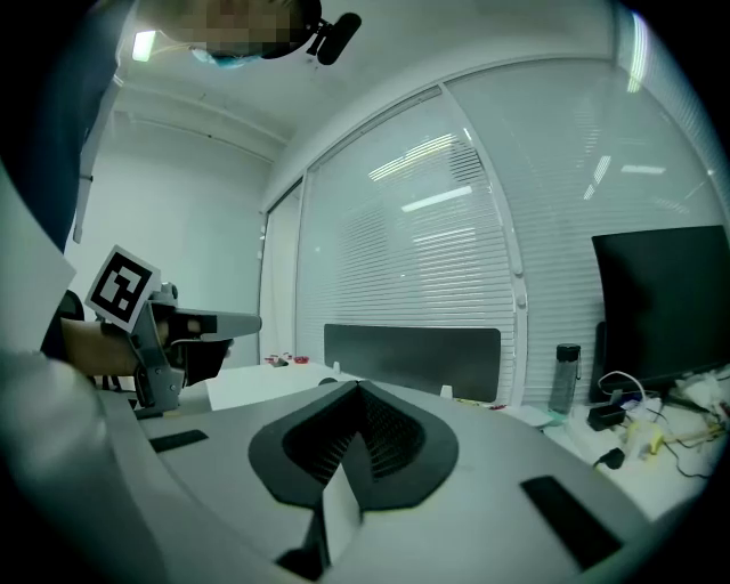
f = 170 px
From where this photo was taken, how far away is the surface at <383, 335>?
Its depth is about 69.0 centimeters.
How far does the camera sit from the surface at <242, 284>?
Looks like 172.7 centimeters.
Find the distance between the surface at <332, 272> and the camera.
It's about 98.8 centimeters away.
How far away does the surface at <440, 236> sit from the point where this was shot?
60.7 centimeters, roughly.
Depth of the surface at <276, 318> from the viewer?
The depth is 169.8 centimeters.
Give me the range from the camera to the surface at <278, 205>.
It's about 188.2 centimeters away.
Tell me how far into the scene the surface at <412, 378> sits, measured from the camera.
59.7 centimeters, roughly.
